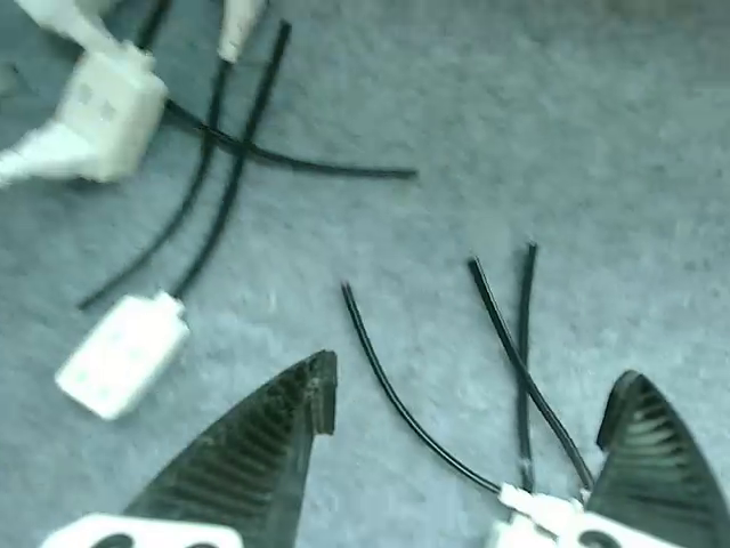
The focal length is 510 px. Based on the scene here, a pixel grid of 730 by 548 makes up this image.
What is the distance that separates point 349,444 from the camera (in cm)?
24.3

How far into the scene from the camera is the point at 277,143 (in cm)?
23.9

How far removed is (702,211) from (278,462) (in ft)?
0.782

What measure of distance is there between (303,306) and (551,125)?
0.473ft

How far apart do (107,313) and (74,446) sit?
64 millimetres

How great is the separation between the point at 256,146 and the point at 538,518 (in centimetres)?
21.8

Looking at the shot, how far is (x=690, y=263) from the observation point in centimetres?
24.6

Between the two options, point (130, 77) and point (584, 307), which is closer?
point (130, 77)

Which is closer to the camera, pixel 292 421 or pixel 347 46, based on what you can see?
pixel 292 421

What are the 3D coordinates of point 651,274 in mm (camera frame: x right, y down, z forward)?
(130, 0, 245)

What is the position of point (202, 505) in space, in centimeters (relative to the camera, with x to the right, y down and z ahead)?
(-2.8, 3.6, 8.1)

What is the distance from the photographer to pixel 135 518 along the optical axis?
7.5 centimetres

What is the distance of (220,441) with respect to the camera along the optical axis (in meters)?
0.094

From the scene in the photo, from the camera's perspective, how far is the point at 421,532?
9.68 inches

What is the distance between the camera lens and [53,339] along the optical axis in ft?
0.779

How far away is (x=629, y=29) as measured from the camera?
24.3cm

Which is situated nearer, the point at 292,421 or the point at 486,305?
the point at 292,421
